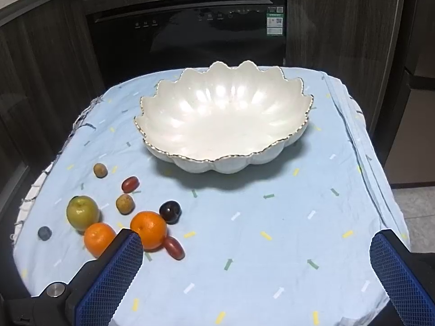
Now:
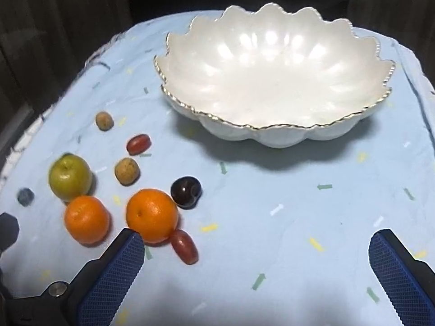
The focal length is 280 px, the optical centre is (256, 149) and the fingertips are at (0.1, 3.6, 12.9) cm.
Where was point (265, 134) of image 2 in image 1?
[218, 164]
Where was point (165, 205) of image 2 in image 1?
[157, 220]
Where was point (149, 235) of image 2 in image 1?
[148, 243]
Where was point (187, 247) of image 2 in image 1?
[176, 248]
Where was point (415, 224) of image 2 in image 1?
[342, 213]
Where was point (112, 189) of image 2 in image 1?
[115, 218]
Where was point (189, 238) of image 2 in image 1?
[176, 242]
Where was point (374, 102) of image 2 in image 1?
[296, 130]
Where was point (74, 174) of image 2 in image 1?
[87, 209]
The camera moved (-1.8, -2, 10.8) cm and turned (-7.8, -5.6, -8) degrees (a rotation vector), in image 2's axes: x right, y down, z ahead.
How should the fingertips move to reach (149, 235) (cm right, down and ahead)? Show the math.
Match in image 1: (148, 243)
Lens distortion: large, but it has little effect on this depth
Corrected for the turn = (148, 243) rotated by (7.8, 5.6, 8) degrees = (173, 187)
Disparity in y = 187 − 235 = -48 px
Pixels from centre = 187 − 149 = 38 px
Depth = (focal length × move down − pixels from centre × move ahead) / disparity = (280 × (-2) − 38 × 10.8) / (-48) = (-560 − 410.4) / (-48) = -970.4 / (-48) = 20.2 cm
Right of the camera ≈ -8.4 cm
Down from the camera ≈ 6.8 cm
Offset = (right, down, depth) − fingertips = (-8.4, 6.8, 20.2) − (0.1, 3.6, 12.9) = (-8.5, 3.2, 7.3) cm
Between the fingers? no
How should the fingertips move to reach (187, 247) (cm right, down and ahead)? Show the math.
Match in image 1: (176, 248)
Lens distortion: large, but it has little effect on this depth
Corrected for the turn = (176, 248) rotated by (7.8, 5.6, 8) degrees = (197, 196)
Disparity in y = 196 − 247 = -51 px
Pixels from centre = 196 − 149 = 47 px
Depth = (focal length × move down − pixels from centre × move ahead) / disparity = (280 × (-2) − 47 × 10.8) / (-51) = (-560 − 507.6) / (-51) = -1067.6 / (-51) = 20.9 cm
Right of the camera ≈ -5.5 cm
Down from the camera ≈ 7.9 cm
Offset = (right, down, depth) − fingertips = (-5.5, 7.9, 20.9) − (0.1, 3.6, 12.9) = (-5.6, 4.3, 8.0) cm
Between the fingers? no
